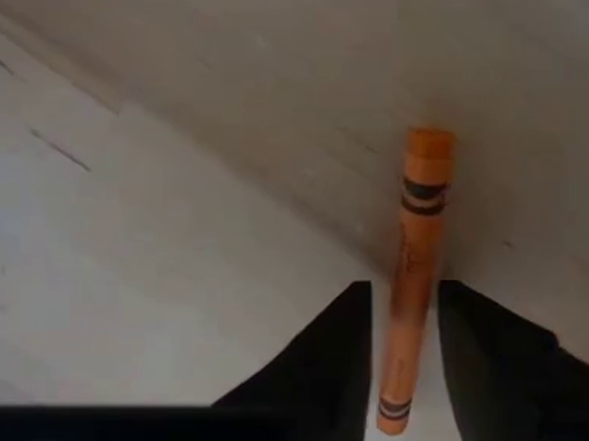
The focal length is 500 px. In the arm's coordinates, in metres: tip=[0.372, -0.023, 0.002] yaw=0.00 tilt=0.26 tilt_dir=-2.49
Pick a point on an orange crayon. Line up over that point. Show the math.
Orange crayon: at (408, 265)
Where the gripper would land: (416, 304)
Offset right in the image ≈ -0.001 m
Offset up in the image ≈ 0.011 m
Image right, in the arm's axes = (cos(yaw), sin(yaw)) = (cos(0.00), sin(0.00)) = (1.000, 0.000)
Image up, in the arm's axes = (-sin(yaw), cos(yaw)) = (0.000, 1.000)
Move = offset right * image right + offset up * image up = -0.001 * (1.000, 0.000) + 0.011 * (0.000, 1.000) = (-0.001, 0.011) m
Goal = tip + move = (0.372, -0.023) + (-0.001, 0.011) = (0.371, -0.012) m
Length of the move = sqrt((-0.001)^2 + 0.011^2) = 0.011 m
Lined up before the move (within 0.02 m)? 0.011 < 0.02, so yes
